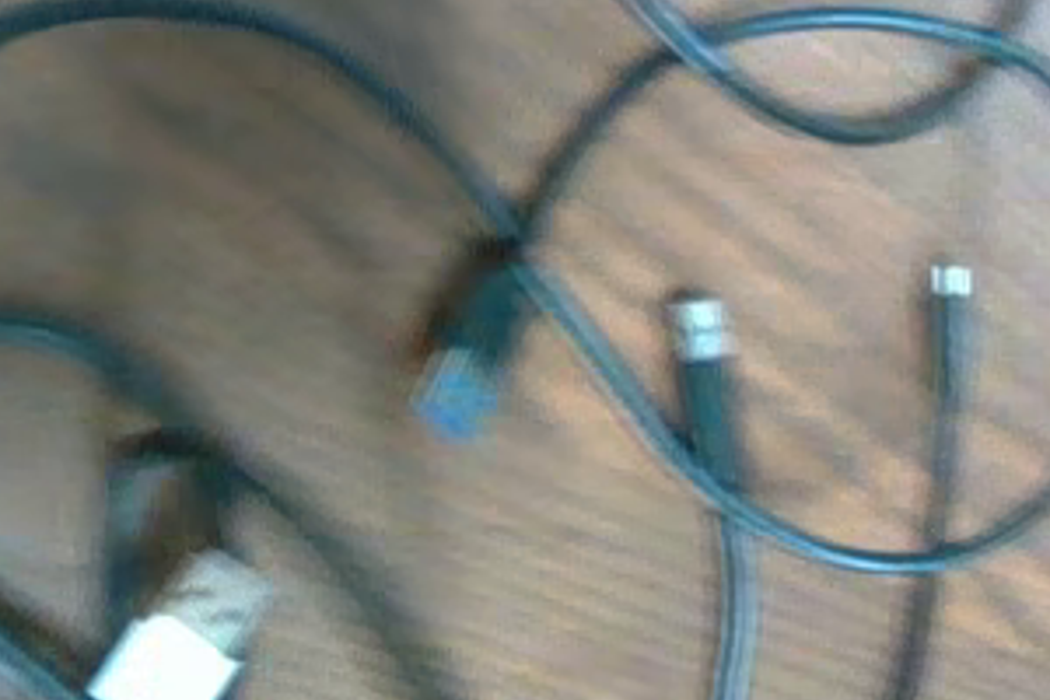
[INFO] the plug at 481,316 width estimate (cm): 1.7
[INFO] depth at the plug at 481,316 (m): 0.212
